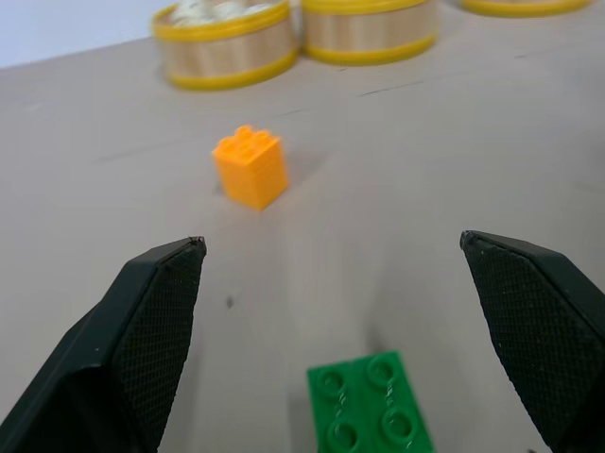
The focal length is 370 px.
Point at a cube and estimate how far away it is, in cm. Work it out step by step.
Location: (368, 402)
Edges: (314, 416), (416, 401)
Apparent span = √((416 - 314)² + (416 - 401)²) = 103 px
Real span ≈ 2.9 cm
Distance from the camera = focal length × real span / apparent span = 370 × 2.9 / 103 = 10.4 cm
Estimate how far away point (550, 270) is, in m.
0.070
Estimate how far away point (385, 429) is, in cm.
9.7
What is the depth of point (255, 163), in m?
0.208
